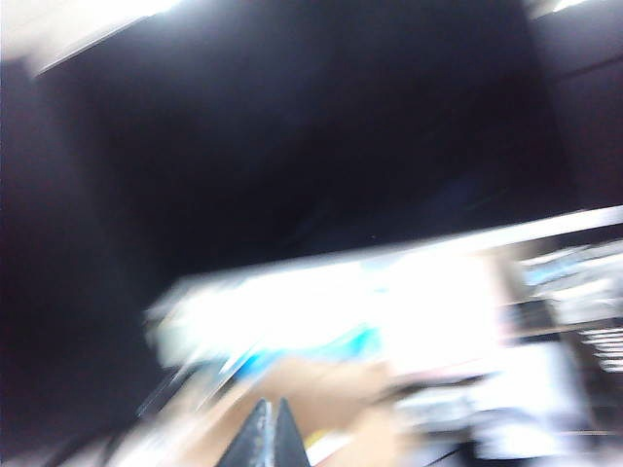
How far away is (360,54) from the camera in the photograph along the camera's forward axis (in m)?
0.508

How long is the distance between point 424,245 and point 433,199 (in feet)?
0.194

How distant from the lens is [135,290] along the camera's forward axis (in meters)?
0.697

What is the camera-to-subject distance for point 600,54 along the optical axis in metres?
0.443

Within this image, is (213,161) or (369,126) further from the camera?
(213,161)

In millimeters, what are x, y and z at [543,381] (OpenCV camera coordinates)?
(259, 172, 509)

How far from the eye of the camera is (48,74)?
64.9cm

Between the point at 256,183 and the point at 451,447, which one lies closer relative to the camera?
the point at 451,447

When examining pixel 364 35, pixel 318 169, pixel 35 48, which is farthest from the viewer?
pixel 35 48

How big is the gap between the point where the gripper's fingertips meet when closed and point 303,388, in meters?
0.463

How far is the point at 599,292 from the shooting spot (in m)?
0.615

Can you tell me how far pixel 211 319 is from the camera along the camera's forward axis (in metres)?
0.811

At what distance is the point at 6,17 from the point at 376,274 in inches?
25.02

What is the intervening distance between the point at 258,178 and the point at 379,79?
7.90 inches

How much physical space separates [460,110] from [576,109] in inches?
4.52

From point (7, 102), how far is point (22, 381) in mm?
408

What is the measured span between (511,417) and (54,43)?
770mm

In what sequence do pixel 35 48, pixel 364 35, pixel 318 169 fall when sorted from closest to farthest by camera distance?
pixel 364 35
pixel 318 169
pixel 35 48

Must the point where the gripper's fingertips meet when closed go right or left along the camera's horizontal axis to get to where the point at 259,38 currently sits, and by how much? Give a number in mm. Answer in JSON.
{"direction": "left", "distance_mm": 61}

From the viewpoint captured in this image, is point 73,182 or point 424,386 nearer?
point 424,386

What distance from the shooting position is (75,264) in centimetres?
66.7

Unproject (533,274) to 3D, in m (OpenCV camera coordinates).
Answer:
(0.320, 0.063, 0.656)

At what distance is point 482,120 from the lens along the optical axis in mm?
494

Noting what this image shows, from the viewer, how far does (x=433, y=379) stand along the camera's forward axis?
503 mm

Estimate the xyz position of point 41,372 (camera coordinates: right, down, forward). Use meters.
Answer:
(-0.416, 0.212, 0.671)

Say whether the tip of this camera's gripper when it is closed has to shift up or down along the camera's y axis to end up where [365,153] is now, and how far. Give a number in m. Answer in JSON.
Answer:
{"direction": "up", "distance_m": 0.134}

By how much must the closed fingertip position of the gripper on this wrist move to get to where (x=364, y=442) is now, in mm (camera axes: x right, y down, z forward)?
(51, 151, 302)
